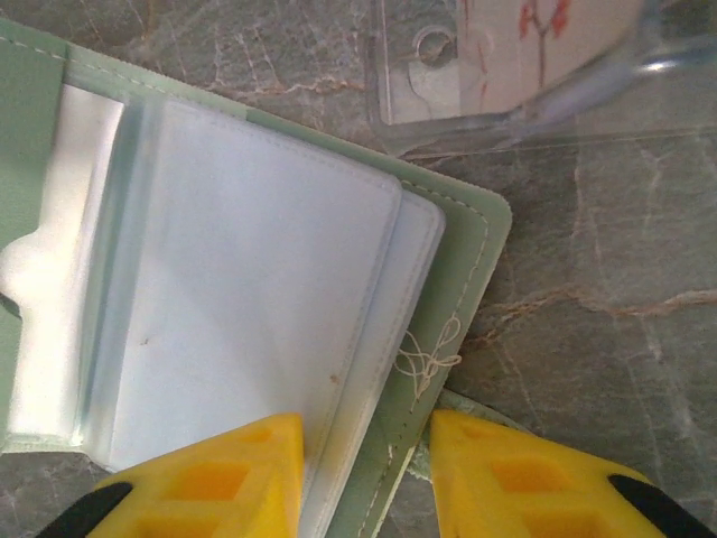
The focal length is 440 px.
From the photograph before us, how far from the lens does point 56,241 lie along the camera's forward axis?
0.330 feet

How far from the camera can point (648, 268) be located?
0.256ft

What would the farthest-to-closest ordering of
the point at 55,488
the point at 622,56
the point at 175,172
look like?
the point at 55,488, the point at 175,172, the point at 622,56

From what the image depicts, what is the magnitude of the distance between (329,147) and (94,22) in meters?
0.066

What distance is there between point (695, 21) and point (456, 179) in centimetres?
4.4

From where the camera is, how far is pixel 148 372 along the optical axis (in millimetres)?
104

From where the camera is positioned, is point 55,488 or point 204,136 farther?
point 55,488

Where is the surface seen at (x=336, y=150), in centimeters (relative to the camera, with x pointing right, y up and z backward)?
(-0.5, 2.4, -9.0)

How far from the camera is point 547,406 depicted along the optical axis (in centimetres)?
8.7

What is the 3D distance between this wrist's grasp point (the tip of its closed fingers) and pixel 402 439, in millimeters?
9

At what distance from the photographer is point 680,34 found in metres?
0.071

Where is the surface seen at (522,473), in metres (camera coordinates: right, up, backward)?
(0.026, -0.034, -0.072)

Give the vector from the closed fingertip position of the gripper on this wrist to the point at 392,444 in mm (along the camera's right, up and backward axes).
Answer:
(6, -4, -3)

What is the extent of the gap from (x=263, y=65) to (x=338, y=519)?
10.4 centimetres

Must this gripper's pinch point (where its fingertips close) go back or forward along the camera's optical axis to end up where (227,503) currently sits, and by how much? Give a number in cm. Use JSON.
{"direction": "back", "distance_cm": 3.4}

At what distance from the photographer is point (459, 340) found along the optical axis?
89 mm

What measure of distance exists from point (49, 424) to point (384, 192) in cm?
10.5

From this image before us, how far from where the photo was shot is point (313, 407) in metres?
0.096

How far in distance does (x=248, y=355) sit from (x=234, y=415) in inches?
0.60

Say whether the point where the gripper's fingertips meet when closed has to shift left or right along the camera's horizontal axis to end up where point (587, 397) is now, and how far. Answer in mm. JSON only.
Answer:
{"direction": "right", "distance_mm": 43}

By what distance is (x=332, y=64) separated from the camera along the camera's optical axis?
0.088 meters

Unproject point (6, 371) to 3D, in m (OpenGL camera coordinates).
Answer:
(-0.089, -0.026, -0.108)

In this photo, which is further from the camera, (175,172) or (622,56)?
(175,172)

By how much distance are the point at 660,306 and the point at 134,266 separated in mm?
108

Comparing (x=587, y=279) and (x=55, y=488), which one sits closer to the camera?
(x=587, y=279)

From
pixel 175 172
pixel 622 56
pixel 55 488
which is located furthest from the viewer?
pixel 55 488

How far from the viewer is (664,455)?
0.270 feet
